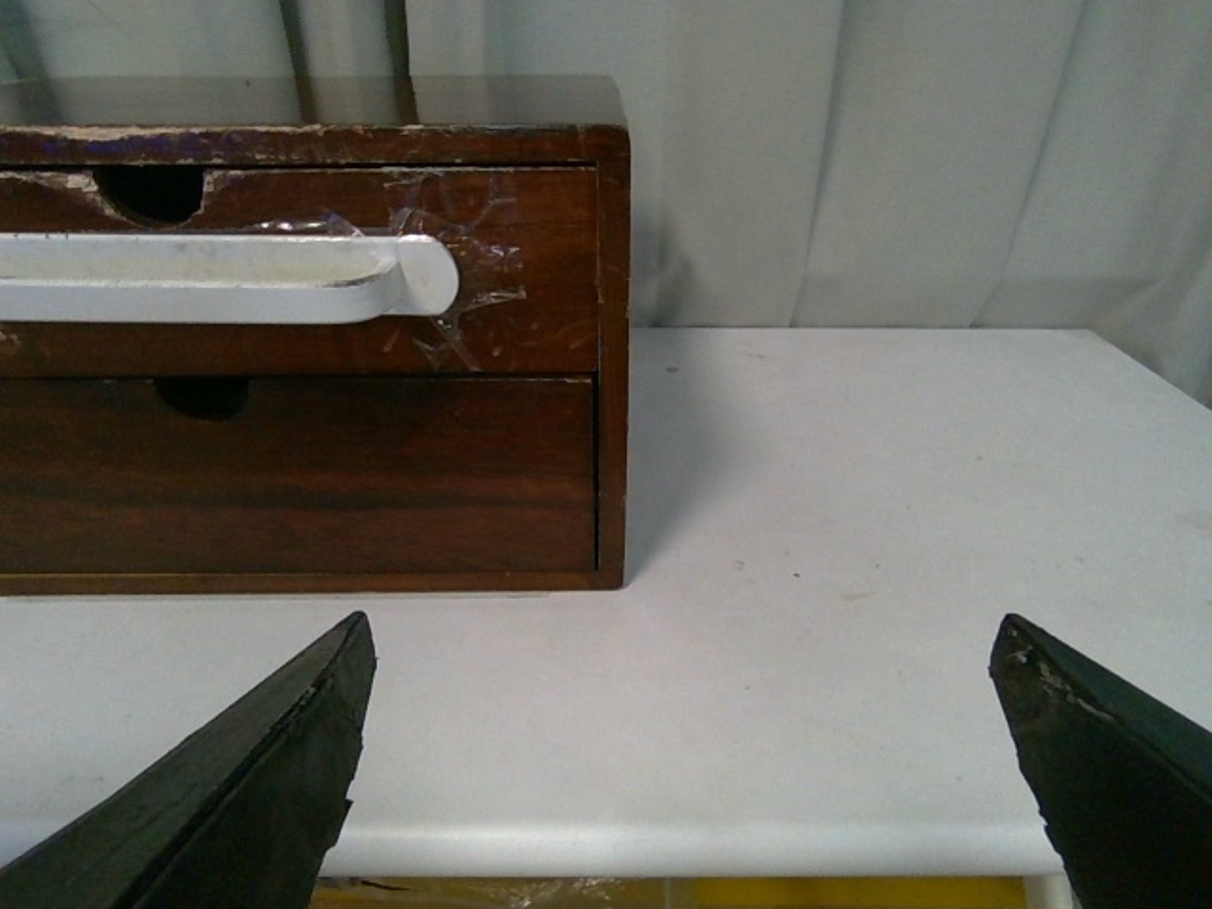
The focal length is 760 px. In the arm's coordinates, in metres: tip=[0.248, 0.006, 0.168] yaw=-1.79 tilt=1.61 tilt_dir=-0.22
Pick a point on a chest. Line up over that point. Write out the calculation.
Chest: at (610, 341)
Going straight down, the gripper lands: below the picture
Offset right in the picture ≈ -0.007 m
Offset up in the picture ≈ 0.212 m
Picture right, in the arm's axes = (cos(yaw), sin(yaw)) = (cos(-1.79), sin(-1.79)) = (-0.217, -0.976)
Picture up, in the arm's axes = (-sin(yaw), cos(yaw)) = (0.976, -0.217)
Move = offset right · picture right + offset up · picture up = -0.007 · (-0.217, -0.976) + 0.212 · (0.976, -0.217) = (0.208, -0.039) m
Goal = tip + move = (0.248, 0.006) + (0.208, -0.039) = (0.456, -0.033) m
Distance to move = √(0.208² + (-0.039)²) = 0.212 m
Lined up to begin with (within 0.02 m)? 0.212 ≥ 0.02, so no
